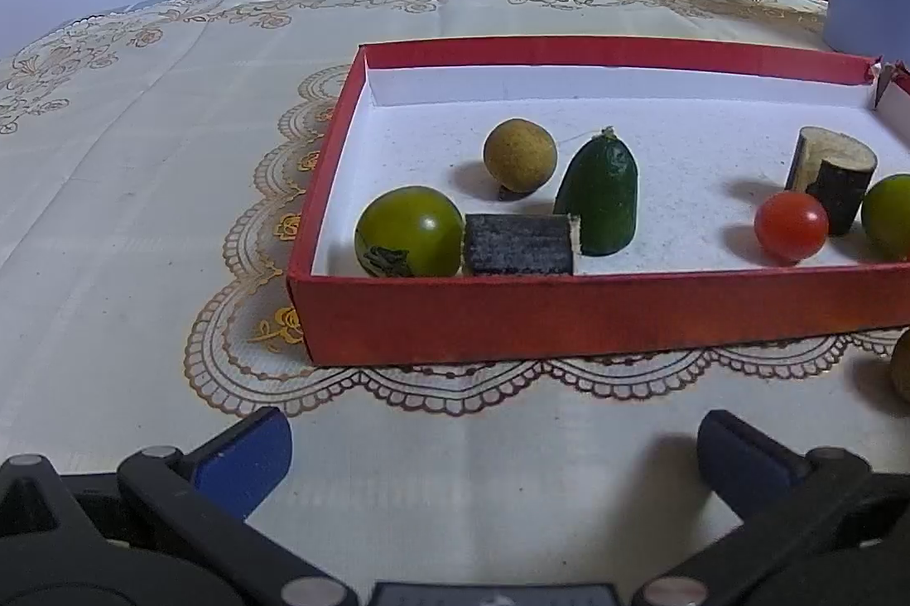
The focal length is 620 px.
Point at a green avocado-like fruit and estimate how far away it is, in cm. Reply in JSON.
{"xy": [597, 189], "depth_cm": 19.9}
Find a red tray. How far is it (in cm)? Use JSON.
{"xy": [708, 118], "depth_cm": 29.7}
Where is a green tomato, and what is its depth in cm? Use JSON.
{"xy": [901, 208], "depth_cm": 19.7}
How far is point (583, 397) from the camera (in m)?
0.162
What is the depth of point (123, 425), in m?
0.148
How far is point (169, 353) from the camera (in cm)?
17.1
